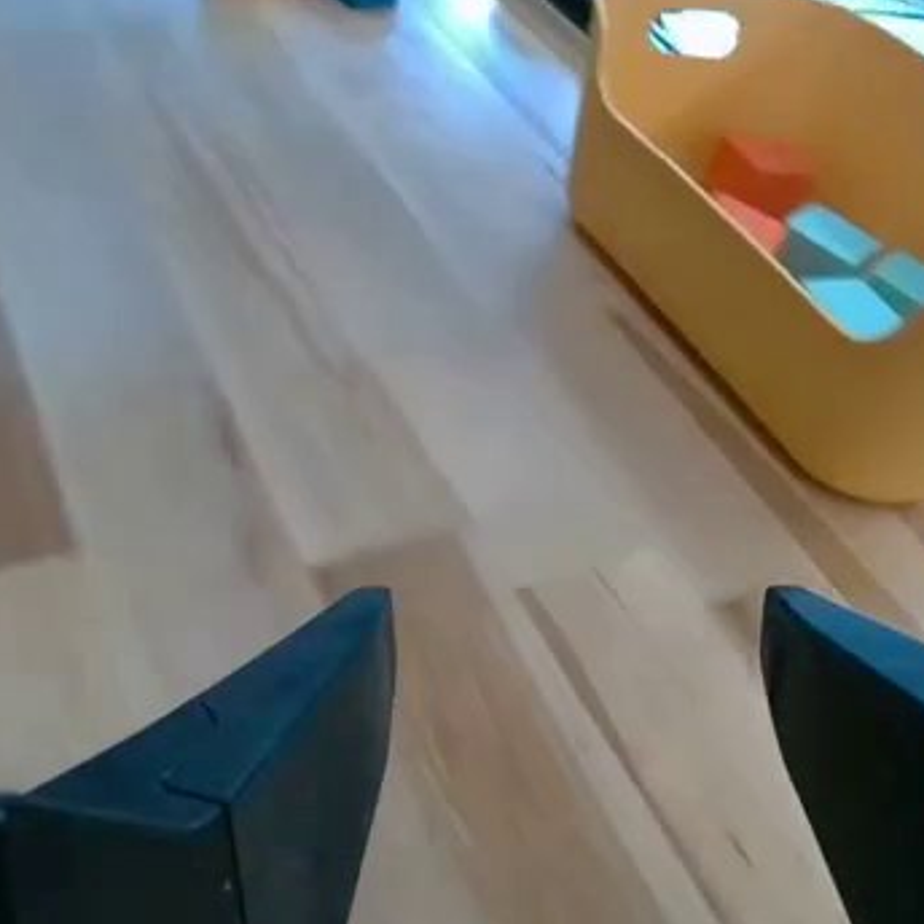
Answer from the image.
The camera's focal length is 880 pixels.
**how much further forward from the gripper tips to the red block at 761,170
I need it in centimetres. Tell me briefly.**
26.7 cm from the fingertips.

**Robot, how far forward along the tool axis is the pale blue block at 831,245 from your fingertips? I need it in centimetres. Tell me briefly.**
22.3 cm ahead.

**In this camera frame, is the red block at 761,170 above or below where the gripper is pointing, i.e. should it move up or down? Tell me briefly.**
Up.

**Lateral shift needed to align the end effector with the red block at 761,170? I need it in centimetres. Tell me briefly.**
Should be 8.8 cm right.

**the move, not forward, that aims the claw at the pale blue block at 831,245? I need it in centimetres. Answer in a sentence.**
Shift 10.4 cm right and 2.2 cm up.

